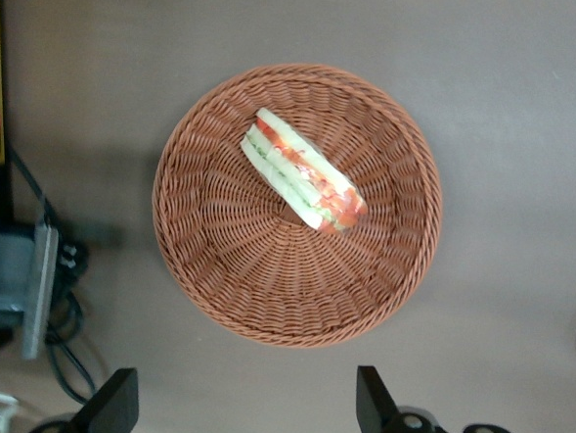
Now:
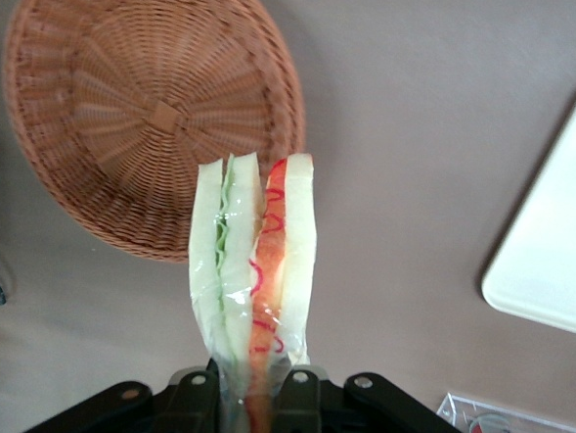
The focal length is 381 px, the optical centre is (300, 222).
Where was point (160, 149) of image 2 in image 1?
[288, 238]
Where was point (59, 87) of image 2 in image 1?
[193, 186]
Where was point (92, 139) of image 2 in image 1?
[217, 232]
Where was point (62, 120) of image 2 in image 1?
[192, 216]
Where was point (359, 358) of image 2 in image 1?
hidden
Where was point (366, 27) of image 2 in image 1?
[477, 127]
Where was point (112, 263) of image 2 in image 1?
[217, 351]
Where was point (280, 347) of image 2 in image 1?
moved
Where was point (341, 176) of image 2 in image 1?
[453, 254]
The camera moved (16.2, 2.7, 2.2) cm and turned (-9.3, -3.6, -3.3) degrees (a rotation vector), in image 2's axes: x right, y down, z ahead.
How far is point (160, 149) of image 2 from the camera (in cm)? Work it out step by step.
Same point in image 1: (288, 238)
Lens distortion: small
Without the rotation = (288, 238) rotated by (9.3, 3.6, 3.3) degrees = (313, 176)
Parallax in x = 313 - 160 = 153 px
Pixels from centre = 313 - 300 = 13 px
Depth = (focal length * move right - pixels from centre * move ahead) / parallax = (381 * 16.2 - 13 * 2.2) / 153 = (6172.2 - 28.6) / 153 = 6143.6 / 153 = 40.2 cm
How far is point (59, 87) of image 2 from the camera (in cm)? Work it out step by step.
Same point in image 1: (193, 186)
Lens distortion: small
Without the rotation = (193, 186) rotated by (9.3, 3.6, 3.3) degrees = (220, 118)
Parallax in x = 220 - 59 = 161 px
Pixels from centre = 220 - 300 = -80 px
Depth = (focal length * move right - pixels from centre * move ahead) / parallax = (381 * 16.2 - (-80) * 2.2) / 161 = (6172.2 - (-176)) / 161 = 6348.2 / 161 = 39.4 cm
